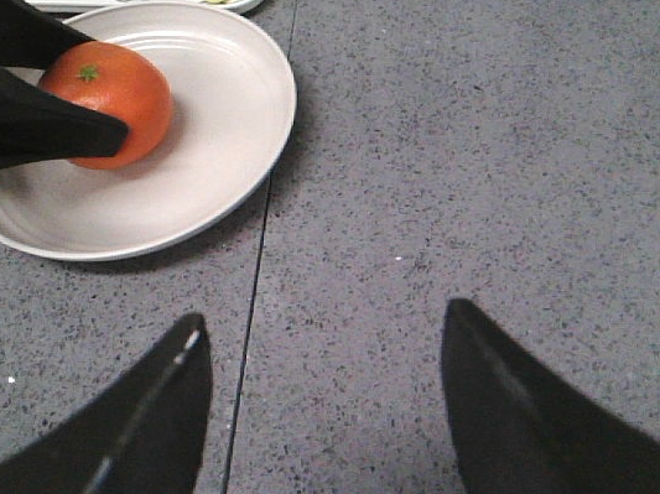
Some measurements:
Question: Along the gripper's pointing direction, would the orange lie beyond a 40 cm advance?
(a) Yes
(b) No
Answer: b

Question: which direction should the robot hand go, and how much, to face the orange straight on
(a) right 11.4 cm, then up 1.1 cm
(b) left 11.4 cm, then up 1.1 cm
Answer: b

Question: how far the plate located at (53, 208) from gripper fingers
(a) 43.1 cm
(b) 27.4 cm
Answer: b

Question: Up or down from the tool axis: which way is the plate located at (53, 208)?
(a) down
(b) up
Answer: a

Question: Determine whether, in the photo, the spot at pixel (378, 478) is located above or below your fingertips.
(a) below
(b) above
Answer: a

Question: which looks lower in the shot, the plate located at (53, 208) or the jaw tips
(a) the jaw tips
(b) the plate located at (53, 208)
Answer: a

